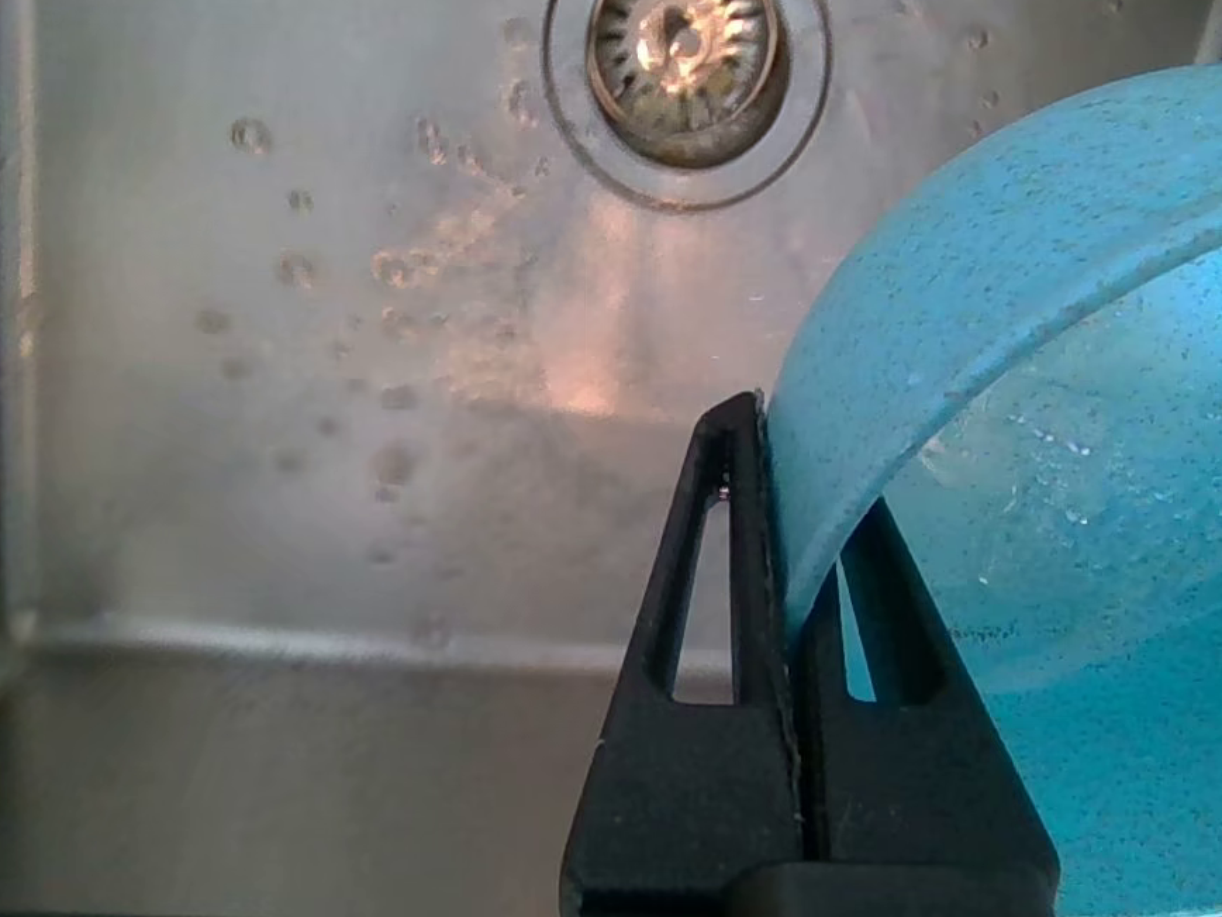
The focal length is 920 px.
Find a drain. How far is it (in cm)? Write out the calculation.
Location: (683, 33)
Edge pixels: (587, 59), (783, 59)
Size in the image = 783 - 587 = 196 px
Real size ≈ 7.9 cm
Distance = focal length · real size / size in the image = 920 · 7.9 / 196 = 37.1 cm
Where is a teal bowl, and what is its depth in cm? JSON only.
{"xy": [1184, 354], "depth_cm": 15.7}
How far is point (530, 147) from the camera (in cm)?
35.6
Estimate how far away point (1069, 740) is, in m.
0.179
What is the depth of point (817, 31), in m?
0.366
